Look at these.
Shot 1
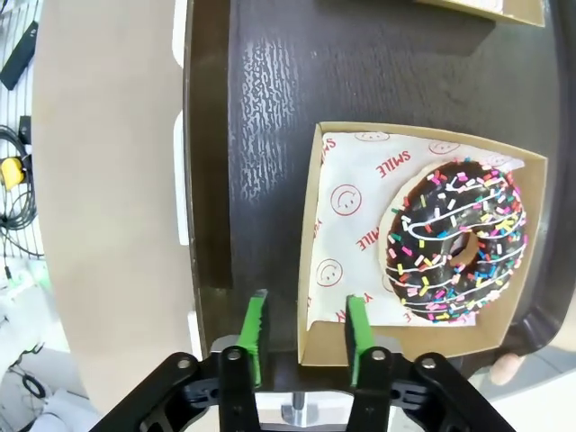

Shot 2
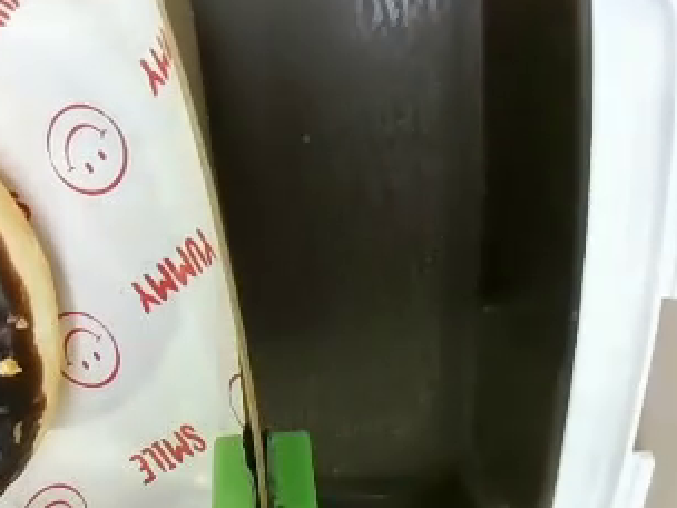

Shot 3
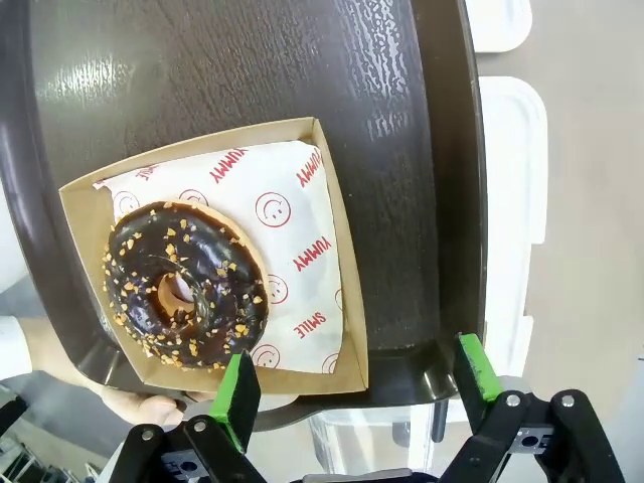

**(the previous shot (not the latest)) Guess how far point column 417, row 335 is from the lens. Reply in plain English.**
Somewhere near 235 millimeters.

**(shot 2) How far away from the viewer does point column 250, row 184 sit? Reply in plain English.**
Looks like 222 millimeters.

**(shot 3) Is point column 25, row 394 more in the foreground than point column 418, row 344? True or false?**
false

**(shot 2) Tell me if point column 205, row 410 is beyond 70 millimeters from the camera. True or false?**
true

